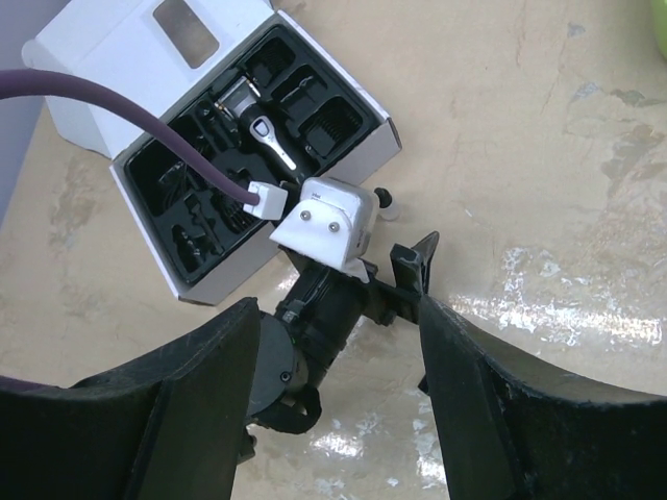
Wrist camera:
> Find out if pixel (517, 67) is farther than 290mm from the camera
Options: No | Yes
Yes
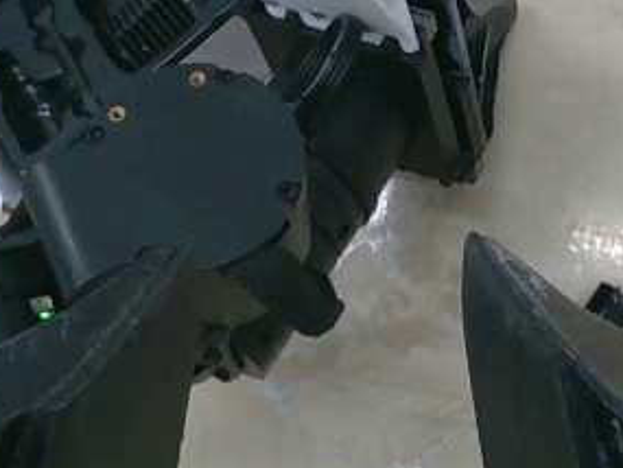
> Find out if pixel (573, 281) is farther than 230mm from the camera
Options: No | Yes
Yes
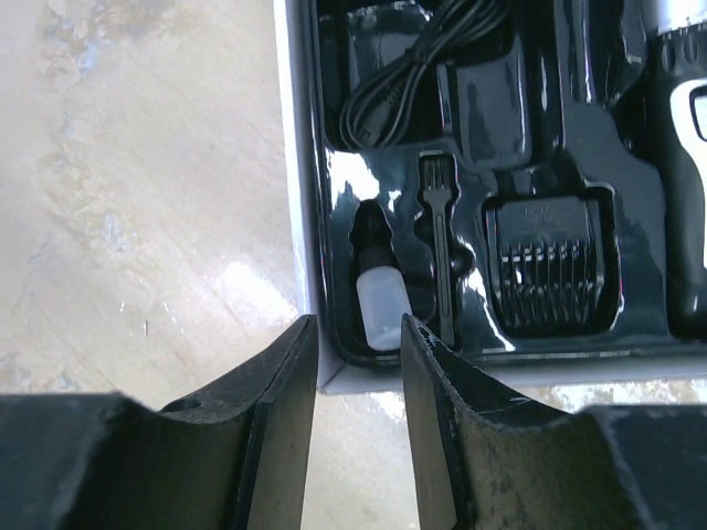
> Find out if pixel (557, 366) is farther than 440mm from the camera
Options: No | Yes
No
